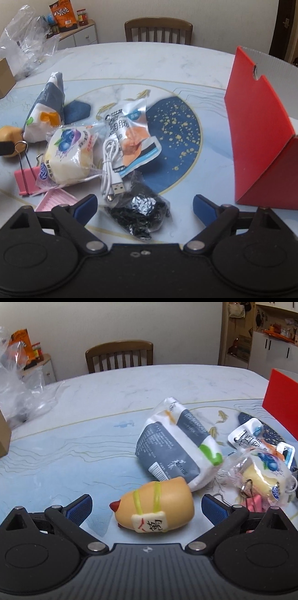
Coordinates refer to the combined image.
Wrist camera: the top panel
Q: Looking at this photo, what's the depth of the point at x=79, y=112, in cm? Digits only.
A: 27.3
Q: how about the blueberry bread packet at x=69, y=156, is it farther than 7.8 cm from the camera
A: Yes
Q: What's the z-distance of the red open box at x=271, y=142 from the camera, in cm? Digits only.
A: 11.0
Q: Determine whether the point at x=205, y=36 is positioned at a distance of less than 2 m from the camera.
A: Yes
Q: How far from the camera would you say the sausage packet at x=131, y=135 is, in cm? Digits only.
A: 20.8
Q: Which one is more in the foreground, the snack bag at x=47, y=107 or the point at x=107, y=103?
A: snack bag at x=47, y=107
